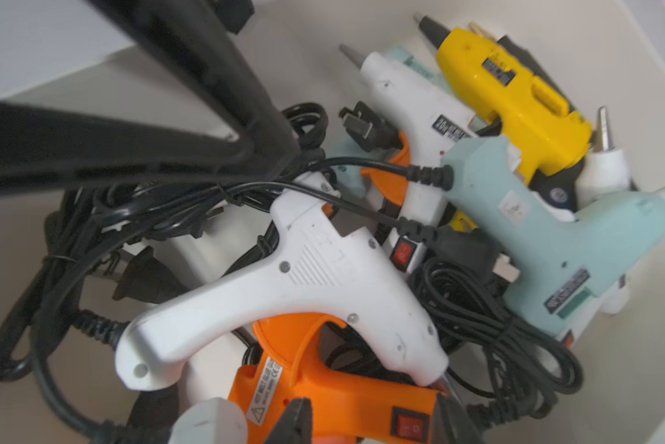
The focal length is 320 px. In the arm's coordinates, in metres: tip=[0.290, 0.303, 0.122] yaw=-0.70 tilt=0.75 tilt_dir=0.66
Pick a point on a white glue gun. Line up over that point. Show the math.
White glue gun: pixel (328, 274)
Going straight down, the gripper lands at: (328, 377)
Error right in the image ≈ -0.003 m
Error up in the image ≈ 0.038 m
Image right, in the arm's axes = (cos(yaw), sin(yaw)) = (cos(-0.70), sin(-0.70)) = (0.765, -0.644)
Image up, in the arm's axes = (-sin(yaw), cos(yaw)) = (0.644, 0.765)
Move = error right · image right + error up · image up = -0.003 · (0.765, -0.644) + 0.038 · (0.644, 0.765) = (0.022, 0.031) m
New position = tip + move = (0.290, 0.303) + (0.022, 0.031) = (0.312, 0.334) m
Distance to move = √(0.022² + 0.031²) = 0.038 m
Lined up to begin with (within 0.02 m)? 0.038 ≥ 0.02, so no
